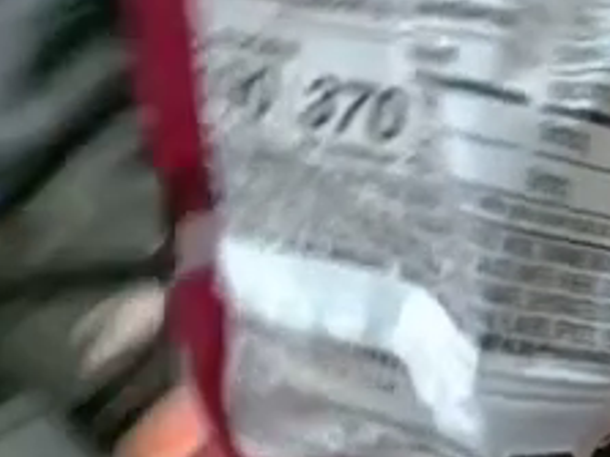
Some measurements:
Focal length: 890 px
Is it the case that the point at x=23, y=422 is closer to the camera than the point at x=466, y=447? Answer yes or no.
no
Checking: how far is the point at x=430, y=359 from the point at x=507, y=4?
approx. 42 mm
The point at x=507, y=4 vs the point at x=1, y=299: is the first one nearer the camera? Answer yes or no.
yes
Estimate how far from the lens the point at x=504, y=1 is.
approx. 94 mm
